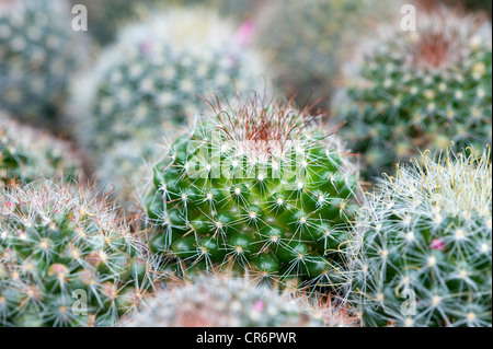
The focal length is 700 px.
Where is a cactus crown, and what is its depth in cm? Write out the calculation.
Position in the image: (255, 194)
Opposite edges: (155, 181), (352, 209)
Size in the image = √((352 - 155)² + (209 - 181)²) = 199 px
Physical size ≈ 5.8 cm
Depth = focal length × physical size / size in the image = 700 × 5.8 / 199 = 20.4 cm
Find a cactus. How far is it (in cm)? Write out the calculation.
Position in the image: (229, 306)
Opposite edges: (126, 320), (352, 322)
Size in the image = √((352 - 126)² + (322 - 320)²) = 226 px
Physical size ≈ 5.7 cm
Depth = focal length × physical size / size in the image = 700 × 5.7 / 226 = 17.7 cm
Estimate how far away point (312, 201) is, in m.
0.201
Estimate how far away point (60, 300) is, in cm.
18.0
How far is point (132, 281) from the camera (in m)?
0.197
